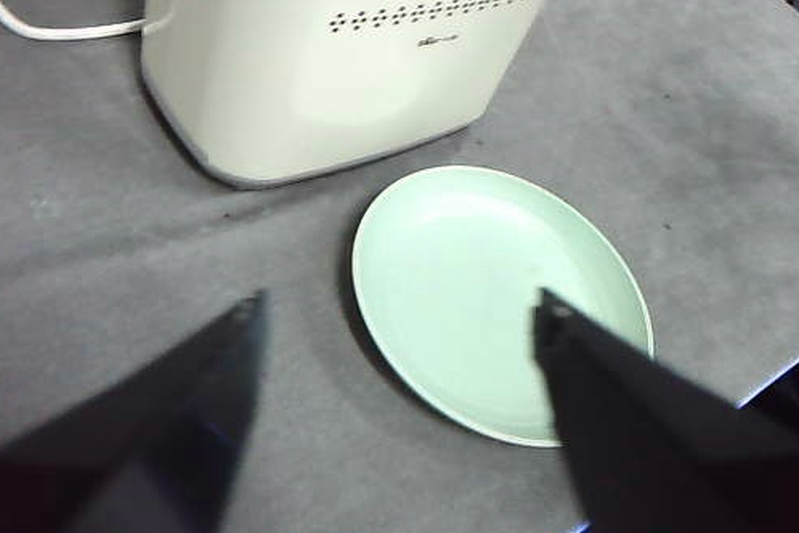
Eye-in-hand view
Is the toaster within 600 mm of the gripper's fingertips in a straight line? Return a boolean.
true
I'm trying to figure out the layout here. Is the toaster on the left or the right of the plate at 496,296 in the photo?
left
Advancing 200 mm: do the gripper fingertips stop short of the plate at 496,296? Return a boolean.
true
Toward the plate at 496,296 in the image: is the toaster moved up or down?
down
